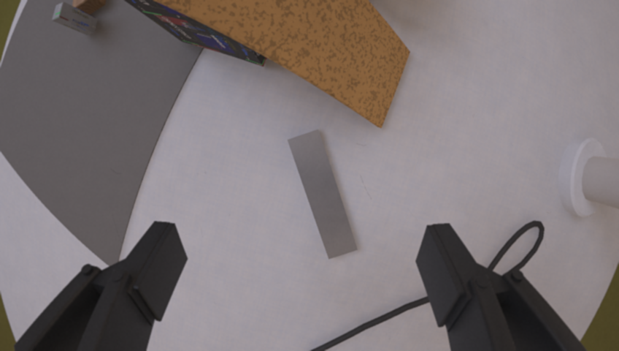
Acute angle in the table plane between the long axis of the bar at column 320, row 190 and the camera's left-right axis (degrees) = 71
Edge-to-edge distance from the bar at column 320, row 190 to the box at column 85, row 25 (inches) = 9.7
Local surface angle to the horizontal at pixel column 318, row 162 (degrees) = 0
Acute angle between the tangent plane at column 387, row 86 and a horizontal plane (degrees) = 46
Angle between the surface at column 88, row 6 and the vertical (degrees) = 0
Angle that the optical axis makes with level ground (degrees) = 83
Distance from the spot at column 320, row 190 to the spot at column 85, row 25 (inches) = 11.4
